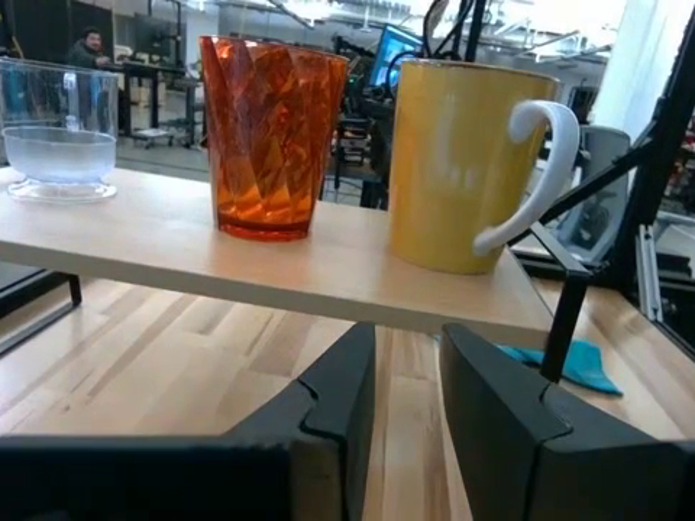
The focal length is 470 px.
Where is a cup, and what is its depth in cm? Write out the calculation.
Position in the image: (474, 113)
Opposite edges: (475, 273), (492, 66)
Apparent span = sqrt((492 - 475)^2 + (273 - 66)^2) = 208 px
True span ≈ 11.9 cm
Depth = focal length * true span / apparent span = 470 * 11.9 / 208 = 26.9 cm
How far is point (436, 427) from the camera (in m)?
0.38
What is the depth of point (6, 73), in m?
0.28
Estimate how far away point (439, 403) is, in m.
0.41
